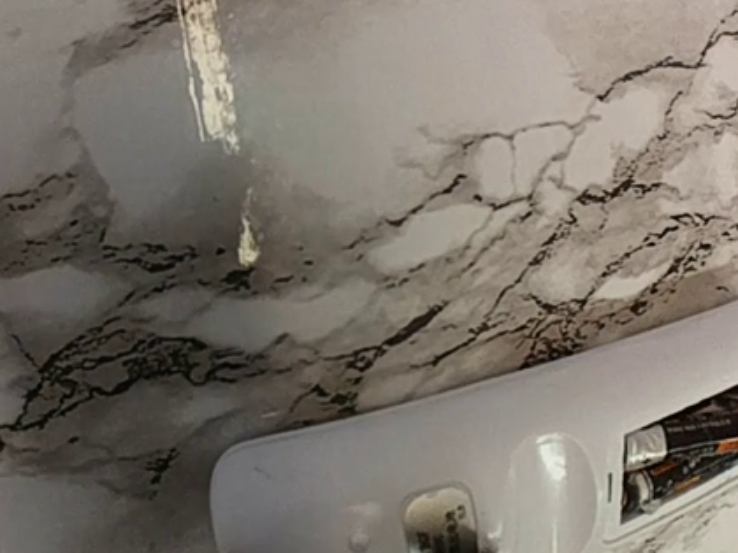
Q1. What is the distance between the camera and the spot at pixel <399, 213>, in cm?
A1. 10.4 cm

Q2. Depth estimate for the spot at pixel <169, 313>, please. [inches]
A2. 3.7 in

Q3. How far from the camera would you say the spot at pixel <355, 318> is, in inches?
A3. 4.1 in

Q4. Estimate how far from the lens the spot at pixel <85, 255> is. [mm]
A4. 89 mm

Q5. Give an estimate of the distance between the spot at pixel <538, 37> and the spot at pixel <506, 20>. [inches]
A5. 0.3 in

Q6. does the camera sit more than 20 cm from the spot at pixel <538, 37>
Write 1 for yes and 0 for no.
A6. 0

